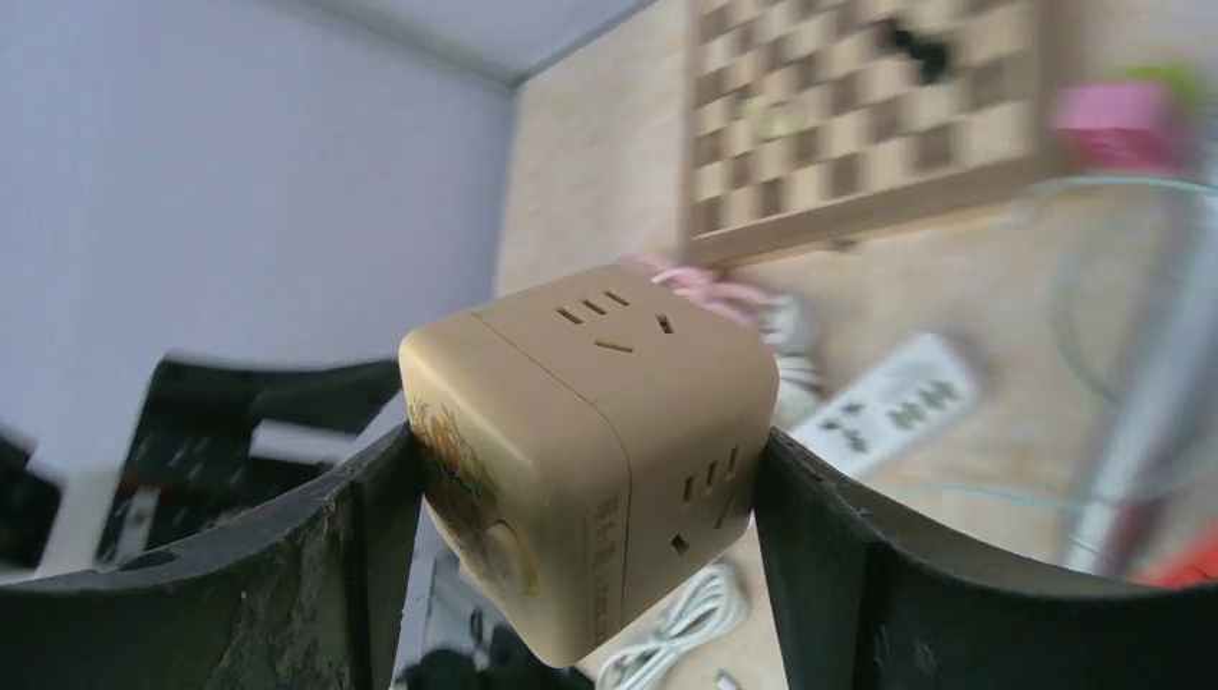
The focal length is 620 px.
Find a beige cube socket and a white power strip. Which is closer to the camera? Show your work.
Beige cube socket: at (593, 388), depth ≈ 10.7 cm
White power strip: at (915, 394), depth ≈ 36.3 cm
Comparison: 10.7 < 36.3
Answer: beige cube socket
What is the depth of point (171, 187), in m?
0.714
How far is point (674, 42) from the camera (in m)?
0.634
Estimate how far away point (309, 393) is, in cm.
30.3
